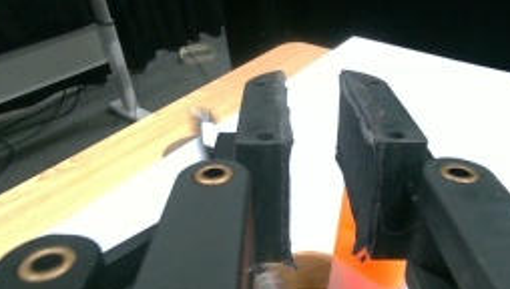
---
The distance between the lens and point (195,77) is 2.08 m.
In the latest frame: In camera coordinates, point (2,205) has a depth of 0.35 m.
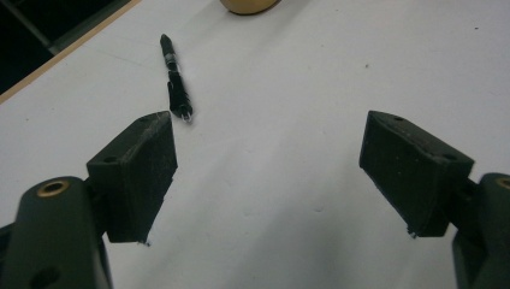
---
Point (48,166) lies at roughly 0.21 m from the camera.
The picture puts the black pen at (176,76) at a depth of 0.22 m.
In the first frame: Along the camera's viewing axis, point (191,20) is 2.29 m out.
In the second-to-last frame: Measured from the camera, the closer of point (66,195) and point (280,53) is point (66,195).
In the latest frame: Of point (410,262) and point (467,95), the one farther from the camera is point (467,95).
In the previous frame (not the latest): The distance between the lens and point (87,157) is 0.40 m.
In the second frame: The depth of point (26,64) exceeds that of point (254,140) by 1.11 m.
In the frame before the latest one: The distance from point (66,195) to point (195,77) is 1.77 m.
